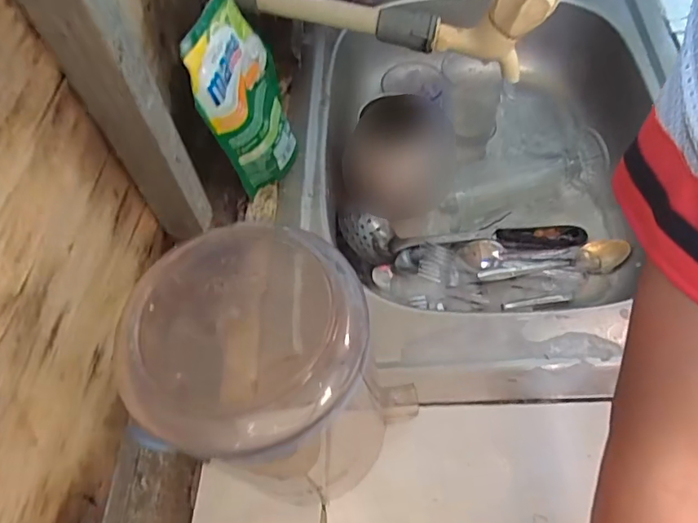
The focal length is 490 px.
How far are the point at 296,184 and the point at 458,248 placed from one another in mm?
205

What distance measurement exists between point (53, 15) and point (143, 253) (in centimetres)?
18.4

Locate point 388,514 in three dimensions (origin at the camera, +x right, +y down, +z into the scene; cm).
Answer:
(3.0, 18.6, 35.4)

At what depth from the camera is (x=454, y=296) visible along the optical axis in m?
0.548

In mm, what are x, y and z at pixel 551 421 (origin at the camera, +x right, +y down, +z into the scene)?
(162, 128, 373)

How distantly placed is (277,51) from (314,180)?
0.160 metres

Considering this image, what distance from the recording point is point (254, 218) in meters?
0.498

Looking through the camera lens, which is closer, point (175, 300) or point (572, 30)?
point (175, 300)

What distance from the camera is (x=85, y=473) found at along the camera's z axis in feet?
1.121

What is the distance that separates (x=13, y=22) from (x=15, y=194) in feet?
0.264

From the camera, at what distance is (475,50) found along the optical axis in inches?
17.52

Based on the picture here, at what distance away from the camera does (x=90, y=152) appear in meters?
0.323

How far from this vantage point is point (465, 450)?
0.372 m

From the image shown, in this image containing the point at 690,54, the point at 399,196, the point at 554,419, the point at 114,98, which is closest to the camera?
the point at 690,54

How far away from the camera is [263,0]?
461mm

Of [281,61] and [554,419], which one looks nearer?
[554,419]

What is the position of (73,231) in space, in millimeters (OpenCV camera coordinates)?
(-161, -17, 309)

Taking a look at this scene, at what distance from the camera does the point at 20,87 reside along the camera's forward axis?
25.5 cm

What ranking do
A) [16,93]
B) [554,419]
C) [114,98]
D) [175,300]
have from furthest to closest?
[554,419] > [114,98] > [16,93] > [175,300]

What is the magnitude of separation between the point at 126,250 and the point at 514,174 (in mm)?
422

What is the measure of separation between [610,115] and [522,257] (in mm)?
349

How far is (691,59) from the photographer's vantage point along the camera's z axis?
0.178 metres

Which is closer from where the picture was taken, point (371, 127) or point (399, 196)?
point (371, 127)
